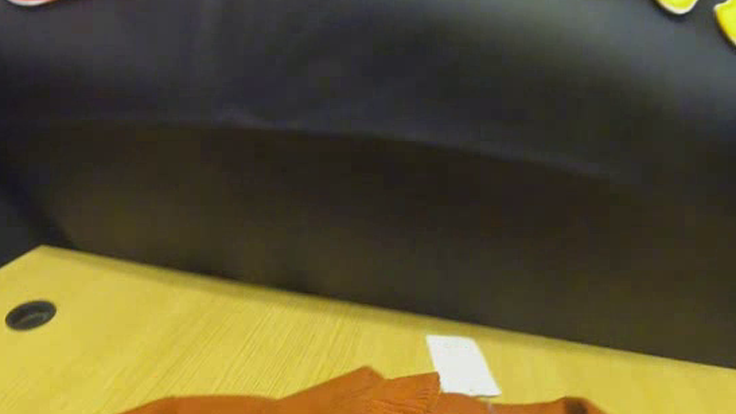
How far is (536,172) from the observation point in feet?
0.981

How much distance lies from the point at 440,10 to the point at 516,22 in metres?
0.050

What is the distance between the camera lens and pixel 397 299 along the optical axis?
1.250 ft

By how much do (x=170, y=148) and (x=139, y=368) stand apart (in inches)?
7.92

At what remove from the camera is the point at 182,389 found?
237mm

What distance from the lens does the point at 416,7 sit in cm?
26.6

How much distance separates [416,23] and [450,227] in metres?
0.177

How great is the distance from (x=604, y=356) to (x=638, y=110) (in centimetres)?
26.1

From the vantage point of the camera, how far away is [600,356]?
1.147 feet

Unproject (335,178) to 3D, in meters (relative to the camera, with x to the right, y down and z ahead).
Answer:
(-0.024, -0.025, 0.326)

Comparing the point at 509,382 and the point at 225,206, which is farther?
the point at 225,206

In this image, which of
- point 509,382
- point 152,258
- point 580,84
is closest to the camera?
point 580,84

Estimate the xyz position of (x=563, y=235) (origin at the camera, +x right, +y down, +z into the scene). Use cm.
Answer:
(15.5, 1.8, 31.9)

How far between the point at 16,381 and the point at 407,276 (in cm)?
33.0

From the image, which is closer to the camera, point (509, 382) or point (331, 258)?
point (509, 382)

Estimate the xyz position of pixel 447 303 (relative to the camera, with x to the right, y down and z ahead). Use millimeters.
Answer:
(73, 96, 373)

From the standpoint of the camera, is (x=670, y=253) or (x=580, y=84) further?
(x=670, y=253)

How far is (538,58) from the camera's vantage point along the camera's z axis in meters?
0.265

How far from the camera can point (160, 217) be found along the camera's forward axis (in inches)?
14.56

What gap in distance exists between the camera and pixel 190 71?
0.298 m

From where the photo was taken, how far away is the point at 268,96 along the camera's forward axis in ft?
0.989

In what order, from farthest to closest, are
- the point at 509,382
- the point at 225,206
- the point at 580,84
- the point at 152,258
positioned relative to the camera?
1. the point at 152,258
2. the point at 225,206
3. the point at 509,382
4. the point at 580,84

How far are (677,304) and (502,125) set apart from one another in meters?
0.257
